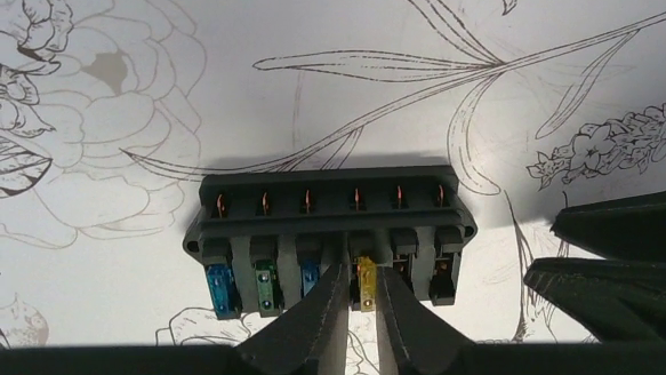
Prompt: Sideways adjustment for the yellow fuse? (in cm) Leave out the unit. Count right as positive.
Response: 0.7

